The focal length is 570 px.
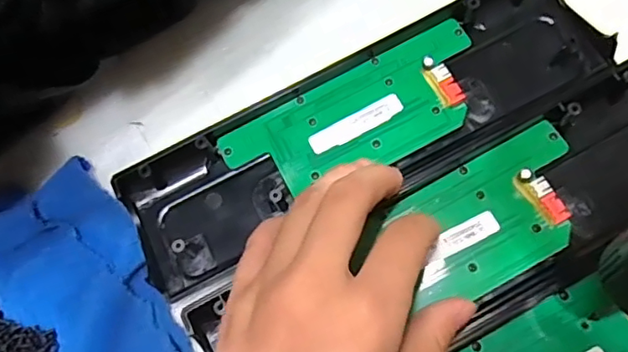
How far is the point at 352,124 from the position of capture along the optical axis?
282mm

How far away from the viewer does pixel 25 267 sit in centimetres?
28.3

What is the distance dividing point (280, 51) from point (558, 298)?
0.610ft

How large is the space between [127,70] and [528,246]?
22.6 cm

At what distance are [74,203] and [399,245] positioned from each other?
170mm

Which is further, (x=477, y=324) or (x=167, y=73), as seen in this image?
(x=167, y=73)

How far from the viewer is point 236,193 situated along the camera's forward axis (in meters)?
0.290

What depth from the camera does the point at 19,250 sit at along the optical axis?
11.15 inches

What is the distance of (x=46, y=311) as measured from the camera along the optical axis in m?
0.277

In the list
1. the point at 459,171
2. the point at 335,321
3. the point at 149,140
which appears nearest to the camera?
the point at 335,321

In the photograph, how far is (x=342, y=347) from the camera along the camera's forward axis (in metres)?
0.180

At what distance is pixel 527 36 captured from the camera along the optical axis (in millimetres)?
291

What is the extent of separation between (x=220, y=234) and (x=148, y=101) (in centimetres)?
8.7

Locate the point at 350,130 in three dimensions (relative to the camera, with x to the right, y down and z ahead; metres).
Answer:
(0.018, -0.023, 0.281)

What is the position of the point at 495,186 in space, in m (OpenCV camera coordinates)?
(0.084, 0.005, 0.263)

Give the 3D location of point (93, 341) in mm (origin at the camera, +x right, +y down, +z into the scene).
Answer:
(-104, 78, 269)

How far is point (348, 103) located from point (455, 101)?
52 millimetres

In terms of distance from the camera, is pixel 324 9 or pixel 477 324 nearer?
pixel 477 324

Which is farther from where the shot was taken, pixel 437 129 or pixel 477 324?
pixel 437 129

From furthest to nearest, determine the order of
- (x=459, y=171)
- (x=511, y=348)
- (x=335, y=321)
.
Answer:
(x=459, y=171) → (x=511, y=348) → (x=335, y=321)

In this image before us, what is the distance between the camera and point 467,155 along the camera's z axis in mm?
273

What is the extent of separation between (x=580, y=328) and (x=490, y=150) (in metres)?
0.086

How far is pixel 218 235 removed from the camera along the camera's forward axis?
0.283m
